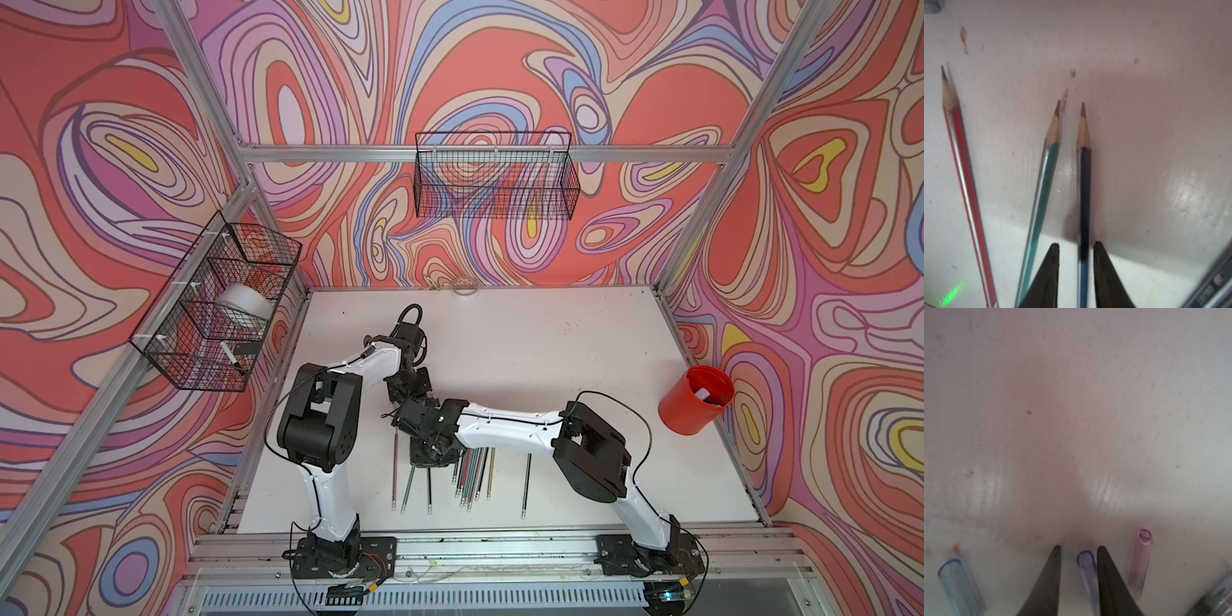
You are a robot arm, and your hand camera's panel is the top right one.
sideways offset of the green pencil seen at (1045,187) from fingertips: left 0.7 in
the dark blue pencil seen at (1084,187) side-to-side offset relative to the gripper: right 0.1 in
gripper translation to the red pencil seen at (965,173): left 2.8 in; up 1.2 in; forward 1.1 in
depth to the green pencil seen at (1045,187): 3.8 in
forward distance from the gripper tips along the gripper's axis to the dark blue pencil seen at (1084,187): 0.3 in
